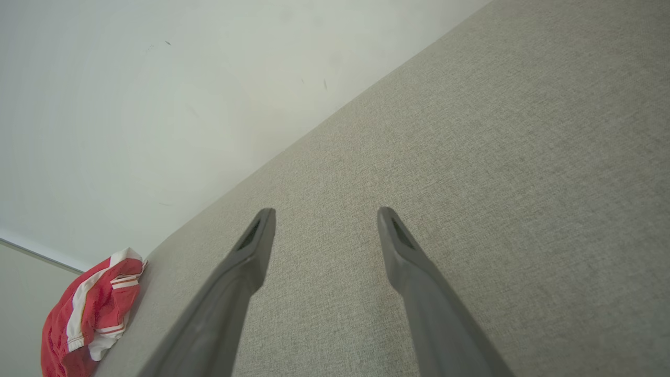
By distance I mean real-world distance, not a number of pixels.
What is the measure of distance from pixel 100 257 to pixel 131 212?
27.7 centimetres

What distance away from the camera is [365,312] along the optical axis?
16.6 centimetres

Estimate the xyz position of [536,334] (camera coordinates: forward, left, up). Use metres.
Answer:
(0.113, -0.093, -0.067)

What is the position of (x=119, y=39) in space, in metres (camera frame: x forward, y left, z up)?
(0.447, 0.386, 0.268)

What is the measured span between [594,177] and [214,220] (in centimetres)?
43.2

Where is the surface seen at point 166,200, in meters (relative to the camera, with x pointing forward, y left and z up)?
(0.694, 0.455, -0.036)

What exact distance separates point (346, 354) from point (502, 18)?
0.358 m

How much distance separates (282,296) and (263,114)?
0.431 metres

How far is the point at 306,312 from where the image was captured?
0.191 metres

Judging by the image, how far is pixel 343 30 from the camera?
0.456 metres

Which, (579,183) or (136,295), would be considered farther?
(136,295)

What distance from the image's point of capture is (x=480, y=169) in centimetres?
17.3

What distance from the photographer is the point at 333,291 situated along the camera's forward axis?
0.187 meters

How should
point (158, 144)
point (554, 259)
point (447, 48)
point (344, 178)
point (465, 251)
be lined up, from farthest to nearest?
point (158, 144), point (447, 48), point (344, 178), point (465, 251), point (554, 259)

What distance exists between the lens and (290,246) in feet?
0.797

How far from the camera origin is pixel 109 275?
0.402m

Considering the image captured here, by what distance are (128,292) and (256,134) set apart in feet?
1.216

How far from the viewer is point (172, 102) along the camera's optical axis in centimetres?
52.4

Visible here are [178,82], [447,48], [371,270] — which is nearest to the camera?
[371,270]

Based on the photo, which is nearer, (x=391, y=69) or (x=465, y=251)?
(x=465, y=251)

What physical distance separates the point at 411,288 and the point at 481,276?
0.293 feet

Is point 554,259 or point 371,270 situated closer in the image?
point 554,259

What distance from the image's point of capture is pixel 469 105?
0.213 meters
